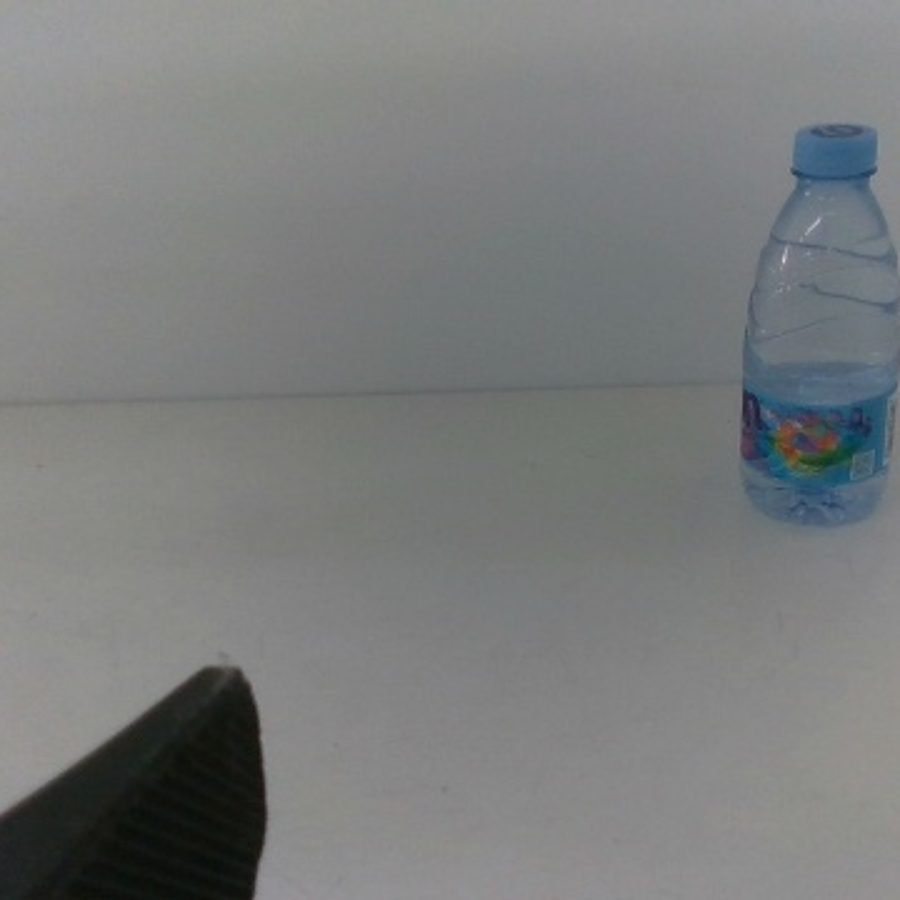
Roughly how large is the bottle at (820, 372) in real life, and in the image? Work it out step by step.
Real size ≈ 16.7 cm
Endpoints: (816, 524), (828, 126)
Size in the image = √((828 − 816)² + (524 − 126)²) = 398 px
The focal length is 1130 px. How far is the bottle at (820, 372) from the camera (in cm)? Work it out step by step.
Distance = focal length × real size ÷ size in the image = 1130 × 16.7 ÷ 398 = 47.4 cm
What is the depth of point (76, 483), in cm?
57.6
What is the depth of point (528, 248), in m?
0.619
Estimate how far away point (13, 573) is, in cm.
49.9
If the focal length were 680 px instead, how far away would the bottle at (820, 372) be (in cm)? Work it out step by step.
Distance = focal length × real size ÷ size in the image = 680 × 16.7 ÷ 398 = 28.5 cm
